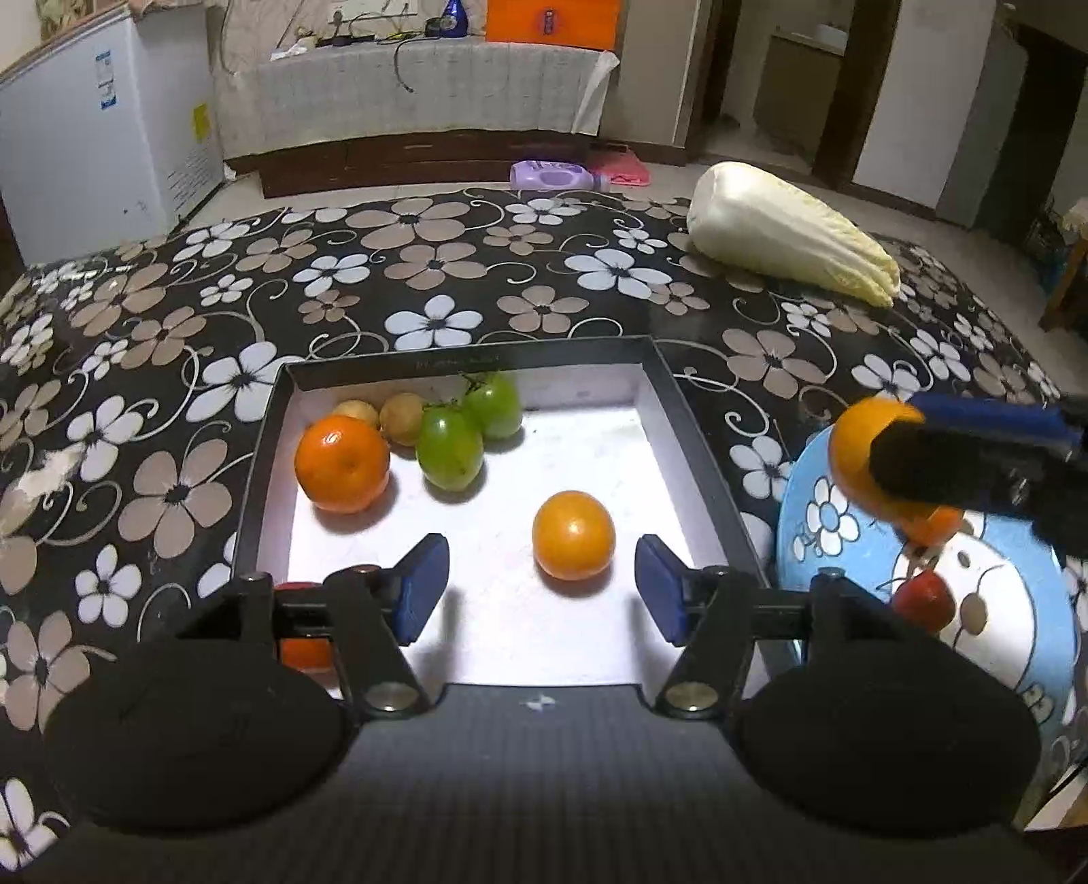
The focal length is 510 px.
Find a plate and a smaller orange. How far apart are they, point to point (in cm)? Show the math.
Plate: at (810, 502), depth ≈ 20.7 cm
Smaller orange: at (573, 536), depth ≈ 16.6 cm
Difference across the image ≈ 11.2 cm
Depth difference = 20.7 - 16.6 = 4.1 cm
Straight-line distance = sqrt(difference across the image^2 + depth difference^2) = sqrt(11.2^2 + 4.1^2) = 11.9 cm
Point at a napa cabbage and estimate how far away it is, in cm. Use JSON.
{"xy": [789, 233], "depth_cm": 33.3}
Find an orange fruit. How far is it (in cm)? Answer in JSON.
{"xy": [304, 651], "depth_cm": 13.9}
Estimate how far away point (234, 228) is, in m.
0.381
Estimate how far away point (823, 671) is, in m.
0.058
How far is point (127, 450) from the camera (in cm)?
21.2
